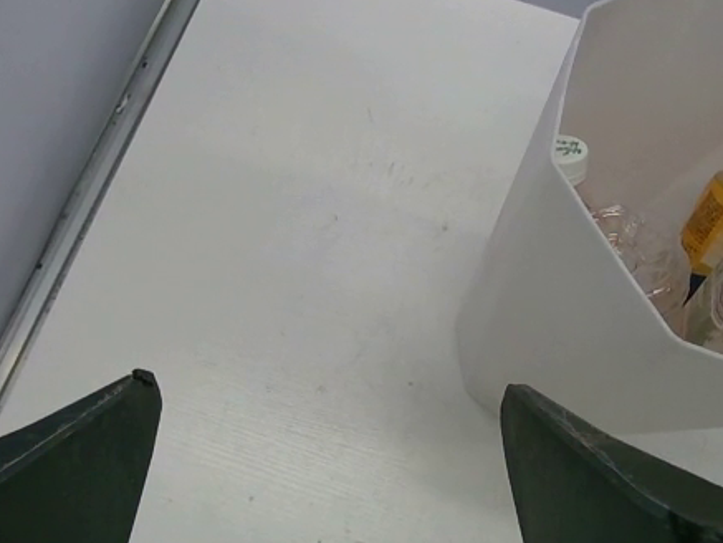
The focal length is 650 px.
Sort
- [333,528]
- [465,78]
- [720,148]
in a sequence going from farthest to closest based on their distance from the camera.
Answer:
[465,78] → [333,528] → [720,148]

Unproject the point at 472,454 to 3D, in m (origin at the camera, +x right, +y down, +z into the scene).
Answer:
(0.086, 0.142, 0.498)

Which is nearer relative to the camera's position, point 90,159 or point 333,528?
point 333,528

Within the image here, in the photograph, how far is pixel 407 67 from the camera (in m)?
0.642

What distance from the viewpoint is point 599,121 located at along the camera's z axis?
37.8cm

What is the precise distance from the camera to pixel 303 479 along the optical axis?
47.6 cm

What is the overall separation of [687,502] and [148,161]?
0.555 meters

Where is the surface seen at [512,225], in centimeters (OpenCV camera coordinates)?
(7.8, -2.3, 34.3)

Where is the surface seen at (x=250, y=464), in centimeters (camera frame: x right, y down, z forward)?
(-8.3, 14.4, 47.6)

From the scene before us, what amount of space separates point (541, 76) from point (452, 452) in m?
0.382

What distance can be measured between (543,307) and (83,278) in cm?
37.3

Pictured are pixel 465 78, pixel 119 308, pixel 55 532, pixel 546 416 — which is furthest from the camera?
pixel 465 78

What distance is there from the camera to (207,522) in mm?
456

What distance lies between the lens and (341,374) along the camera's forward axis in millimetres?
512

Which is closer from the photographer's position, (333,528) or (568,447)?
(568,447)

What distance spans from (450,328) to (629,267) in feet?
0.792

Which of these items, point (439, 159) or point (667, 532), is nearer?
point (667, 532)

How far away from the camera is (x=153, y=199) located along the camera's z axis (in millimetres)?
556

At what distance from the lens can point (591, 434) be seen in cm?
10.9

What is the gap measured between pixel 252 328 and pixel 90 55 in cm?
27.9

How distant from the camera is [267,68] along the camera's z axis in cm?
62.4

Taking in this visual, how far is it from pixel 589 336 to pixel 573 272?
0.103 ft

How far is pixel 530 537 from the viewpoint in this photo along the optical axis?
12.4cm
